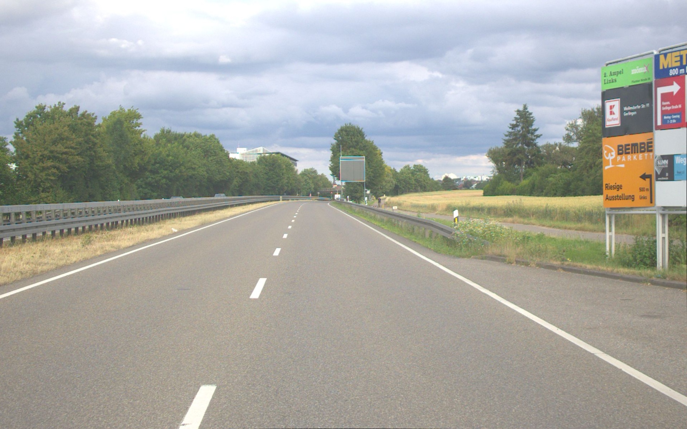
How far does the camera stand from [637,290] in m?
18.9

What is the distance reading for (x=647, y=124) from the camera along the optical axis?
73.9 ft

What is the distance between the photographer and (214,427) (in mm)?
8091

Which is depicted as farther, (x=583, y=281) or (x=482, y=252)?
(x=482, y=252)

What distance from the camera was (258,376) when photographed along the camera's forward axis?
33.8ft

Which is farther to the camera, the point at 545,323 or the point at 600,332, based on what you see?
the point at 545,323

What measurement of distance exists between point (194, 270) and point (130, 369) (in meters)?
13.2

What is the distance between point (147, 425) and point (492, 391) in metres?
2.92

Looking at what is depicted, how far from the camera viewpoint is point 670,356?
11.7 m

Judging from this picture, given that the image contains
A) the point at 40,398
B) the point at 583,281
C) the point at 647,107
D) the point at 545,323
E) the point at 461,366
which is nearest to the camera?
the point at 40,398

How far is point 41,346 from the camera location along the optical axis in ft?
39.6

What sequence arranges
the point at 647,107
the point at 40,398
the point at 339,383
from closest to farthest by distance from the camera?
the point at 40,398, the point at 339,383, the point at 647,107

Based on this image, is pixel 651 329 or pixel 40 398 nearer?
pixel 40 398

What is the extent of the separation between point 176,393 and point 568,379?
10.8 feet

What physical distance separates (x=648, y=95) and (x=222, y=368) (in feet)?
45.7

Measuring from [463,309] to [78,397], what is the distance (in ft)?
26.2

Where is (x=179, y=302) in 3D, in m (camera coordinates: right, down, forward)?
(-2.23, 1.27, 16.95)

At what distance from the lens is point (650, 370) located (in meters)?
10.8

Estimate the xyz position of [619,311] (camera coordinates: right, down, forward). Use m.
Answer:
(3.61, 1.31, 15.94)

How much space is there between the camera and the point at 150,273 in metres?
22.8

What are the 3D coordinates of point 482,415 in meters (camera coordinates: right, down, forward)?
(0.98, 1.42, 8.51)

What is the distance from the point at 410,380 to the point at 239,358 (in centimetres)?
198

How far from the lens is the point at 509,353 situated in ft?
39.2
